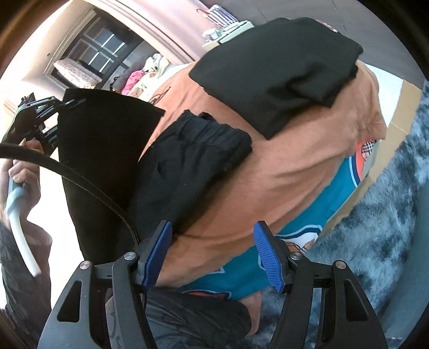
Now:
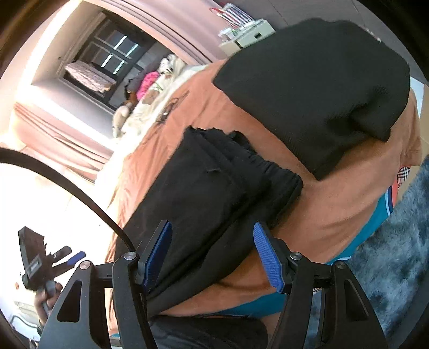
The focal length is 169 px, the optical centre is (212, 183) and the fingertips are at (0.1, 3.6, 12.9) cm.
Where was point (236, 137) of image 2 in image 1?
[204, 116]
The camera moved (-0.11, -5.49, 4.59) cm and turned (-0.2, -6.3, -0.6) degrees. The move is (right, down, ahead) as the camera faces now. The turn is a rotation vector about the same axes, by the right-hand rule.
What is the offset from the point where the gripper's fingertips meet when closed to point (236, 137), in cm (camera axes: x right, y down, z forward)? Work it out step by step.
In image 1: (204, 116)
Lens distortion: too large to triangulate
Estimated depth: about 22.4 cm
Right of the camera: about 3.4 cm
Down from the camera: about -6.3 cm
From the fingertips = (right, down, depth) - fingertips = (3.4, -6.3, 22.4) - (0.1, 3.6, 12.9) = (3.3, -9.9, 9.5) cm
Between the fingers? no
